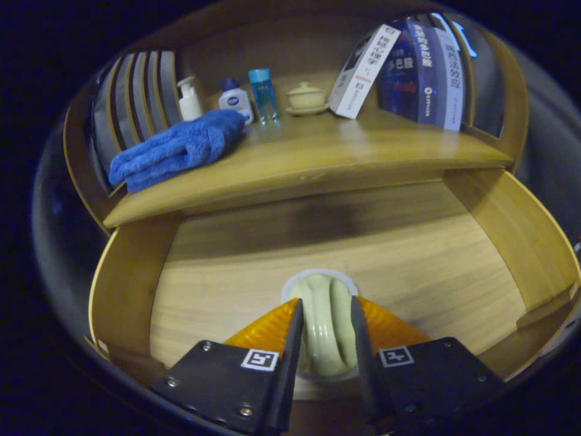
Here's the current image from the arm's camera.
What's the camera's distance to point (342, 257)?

0.214 meters.

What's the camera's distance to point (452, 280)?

0.149 meters.

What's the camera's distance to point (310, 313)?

0.128 meters.

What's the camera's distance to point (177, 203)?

0.160 meters.

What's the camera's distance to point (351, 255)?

0.214 meters.

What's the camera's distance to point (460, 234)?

0.188 meters.

